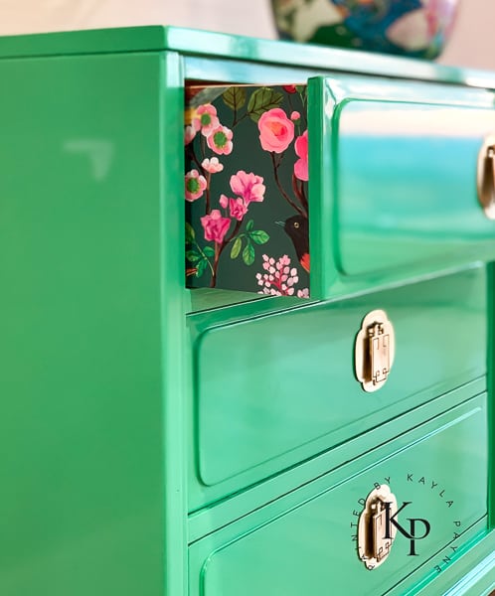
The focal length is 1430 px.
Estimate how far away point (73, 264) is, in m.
1.334
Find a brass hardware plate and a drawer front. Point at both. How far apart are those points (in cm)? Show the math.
Brass hardware plate: pixel (374, 351), depth ~ 156.1 cm
Drawer front: pixel (336, 509), depth ~ 152.7 cm
Offset across the image ~ 17.4 cm
Depth offset = 156.1 - 152.7 = 3.4 cm
Straight-line distance = sqrt(offset across the image**2 + depth offset**2) = sqrt(17.4**2 + 3.4**2) = 17.7 cm
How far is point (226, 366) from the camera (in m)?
1.363
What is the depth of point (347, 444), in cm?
153.7
